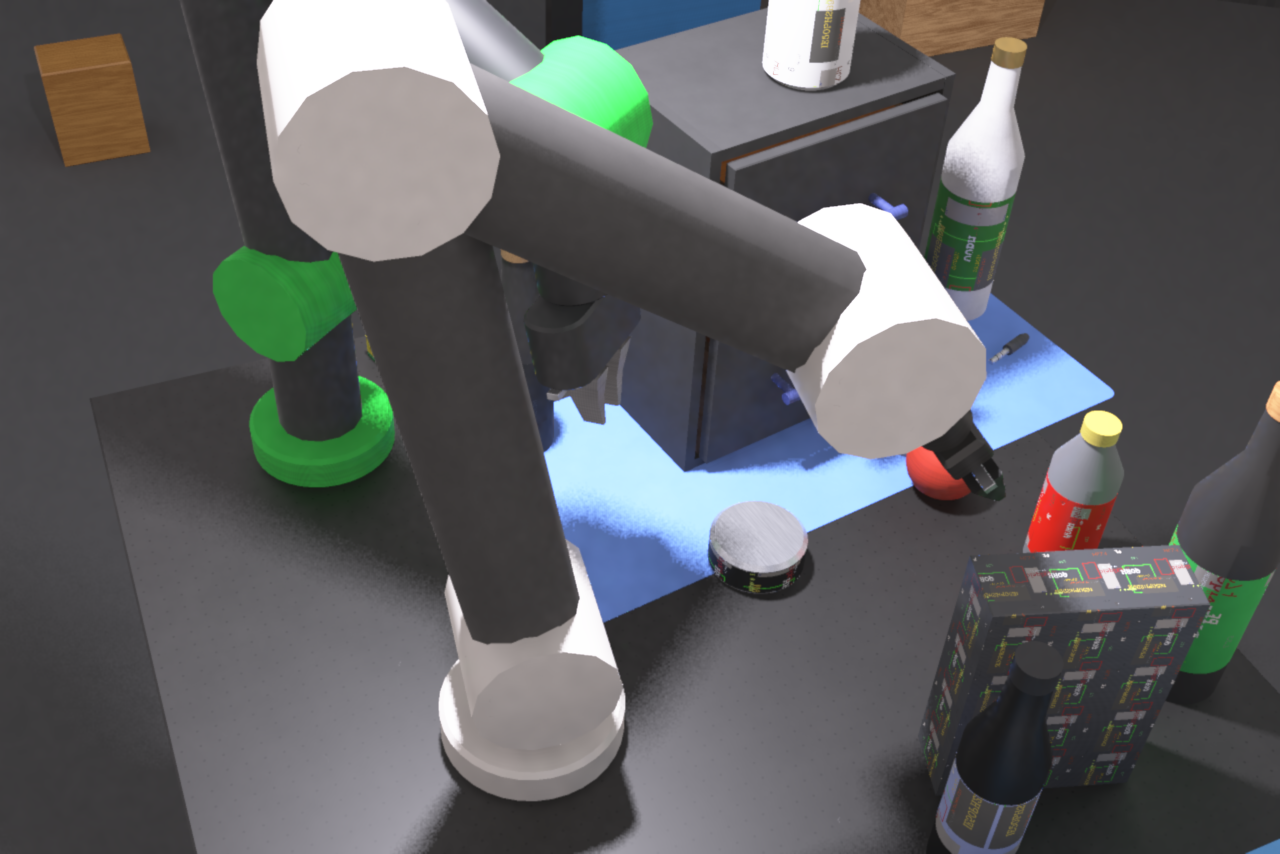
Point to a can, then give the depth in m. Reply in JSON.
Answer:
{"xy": [757, 547], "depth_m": 1.223}

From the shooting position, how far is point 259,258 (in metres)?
1.160

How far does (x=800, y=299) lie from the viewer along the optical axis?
815 millimetres

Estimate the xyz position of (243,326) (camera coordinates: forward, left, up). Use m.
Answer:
(1.211, 0.335, 0.085)

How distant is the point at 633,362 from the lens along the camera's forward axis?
1.345m

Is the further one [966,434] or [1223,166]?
[1223,166]

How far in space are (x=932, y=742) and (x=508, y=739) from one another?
1.061ft

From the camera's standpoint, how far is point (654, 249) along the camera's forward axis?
77.2cm

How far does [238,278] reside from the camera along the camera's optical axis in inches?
46.25

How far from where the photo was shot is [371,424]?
1.318m

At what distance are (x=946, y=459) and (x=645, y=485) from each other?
399mm

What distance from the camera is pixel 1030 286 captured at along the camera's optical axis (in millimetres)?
3061

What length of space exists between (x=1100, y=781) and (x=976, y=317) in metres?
0.581

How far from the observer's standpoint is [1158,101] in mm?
3678

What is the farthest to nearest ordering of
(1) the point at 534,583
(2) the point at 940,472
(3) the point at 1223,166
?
(3) the point at 1223,166, (2) the point at 940,472, (1) the point at 534,583

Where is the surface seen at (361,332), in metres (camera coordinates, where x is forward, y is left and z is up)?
(2.855, 0.555, 0.188)

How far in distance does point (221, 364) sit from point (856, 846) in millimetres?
2012

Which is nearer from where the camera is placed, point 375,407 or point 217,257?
point 375,407
